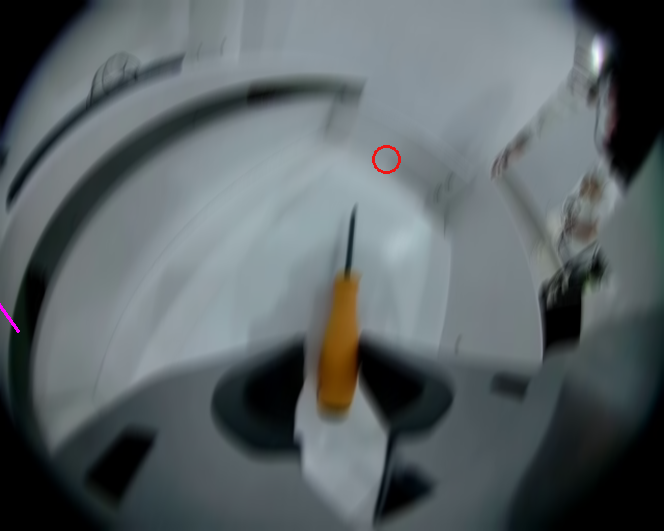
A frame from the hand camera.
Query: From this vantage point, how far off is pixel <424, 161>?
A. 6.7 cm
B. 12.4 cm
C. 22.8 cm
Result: C
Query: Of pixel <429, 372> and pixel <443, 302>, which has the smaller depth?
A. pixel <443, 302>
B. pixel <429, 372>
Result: B
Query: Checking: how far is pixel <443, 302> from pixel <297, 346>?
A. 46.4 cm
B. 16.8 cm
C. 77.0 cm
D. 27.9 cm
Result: B
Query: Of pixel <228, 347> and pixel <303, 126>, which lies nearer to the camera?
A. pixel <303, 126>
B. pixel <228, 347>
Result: B
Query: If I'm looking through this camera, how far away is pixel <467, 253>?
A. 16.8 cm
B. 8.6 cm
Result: A
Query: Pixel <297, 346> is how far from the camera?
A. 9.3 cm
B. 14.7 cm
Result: A
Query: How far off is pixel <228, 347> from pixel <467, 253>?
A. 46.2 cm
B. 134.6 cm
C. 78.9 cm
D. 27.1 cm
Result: D
